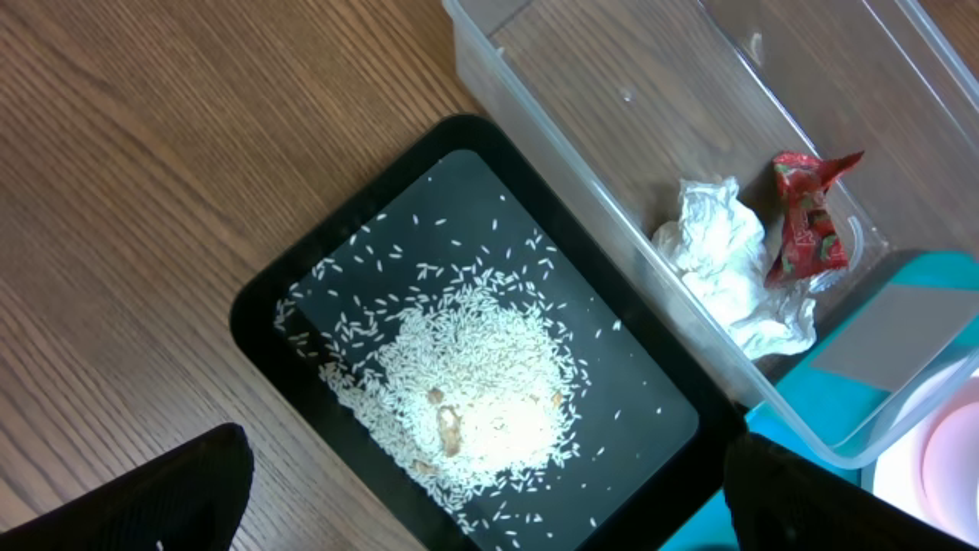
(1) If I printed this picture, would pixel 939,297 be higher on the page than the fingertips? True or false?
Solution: True.
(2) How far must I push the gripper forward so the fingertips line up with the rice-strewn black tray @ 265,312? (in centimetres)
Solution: The along-axis distance from the fingertips to the rice-strewn black tray @ 265,312 works out to 19.0cm.
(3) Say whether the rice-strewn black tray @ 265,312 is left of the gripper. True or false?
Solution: True.
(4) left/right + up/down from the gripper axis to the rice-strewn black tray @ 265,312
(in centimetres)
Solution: Aligning the claw with the rice-strewn black tray @ 265,312 in gripper coordinates takes 13.8cm to the left and 7.9cm down.
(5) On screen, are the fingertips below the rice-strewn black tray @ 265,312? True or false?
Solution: True.
